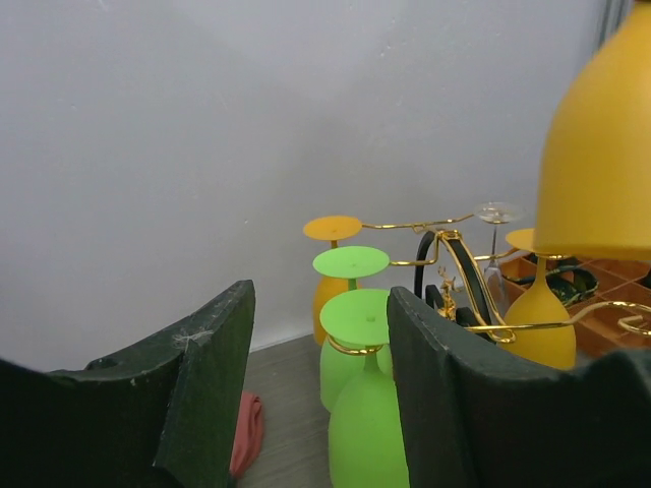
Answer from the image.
What's the distance from my viewpoint to the point at x=236, y=316, in centimeters? Format: JSON
=> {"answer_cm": 11.9}
Where along the depth axis is the point at x=172, y=228, counting from the camera, in centimeters? Format: JSON
=> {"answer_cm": 60.5}
Kindly provide the distance between the point at x=43, y=62 and the point at x=139, y=271. I need it in centimeters. Format: JSON
=> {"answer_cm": 30.1}
Which object, the point at x=347, y=340 or the point at x=565, y=161, has more distance to the camera? Format: JSON
=> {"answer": "point at x=347, y=340"}
What's the spatial distance between the point at x=236, y=316 and the point at x=275, y=83, in centimeters? Format: JSON
=> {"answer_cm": 52.9}
depth from camera for the point at x=139, y=271
I need it in centimeters. Format: JSON
=> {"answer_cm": 61.3}
Find the depth of the point at x=43, y=62. I need it in centimeters. Format: JSON
=> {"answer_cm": 47.8}
